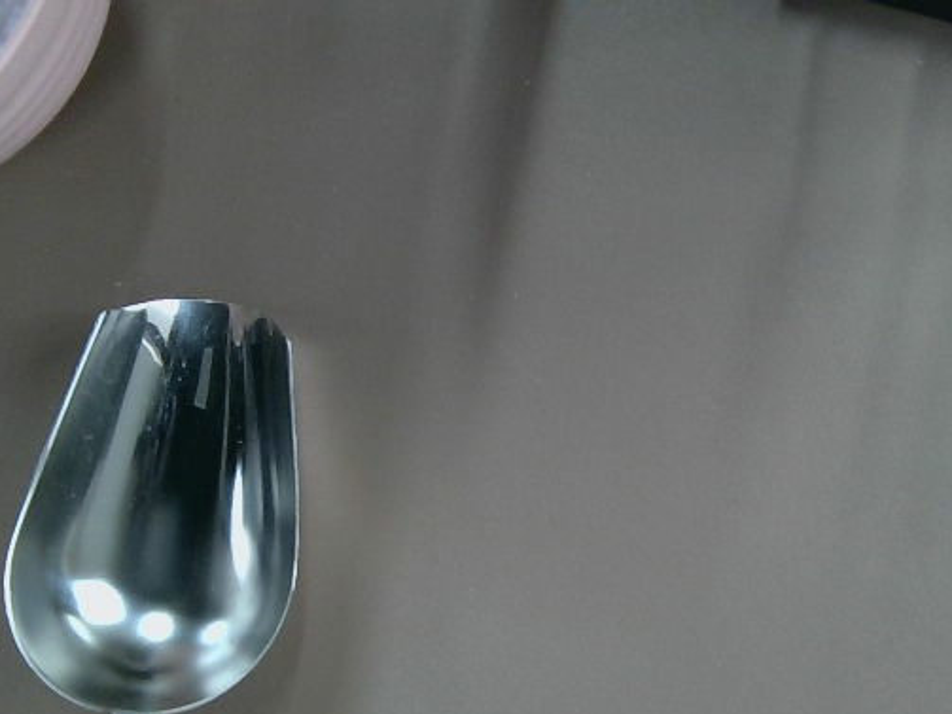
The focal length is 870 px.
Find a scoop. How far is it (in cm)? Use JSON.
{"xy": [152, 553], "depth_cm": 30.6}
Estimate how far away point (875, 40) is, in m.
0.327
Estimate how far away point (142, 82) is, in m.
0.326
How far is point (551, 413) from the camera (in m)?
0.332
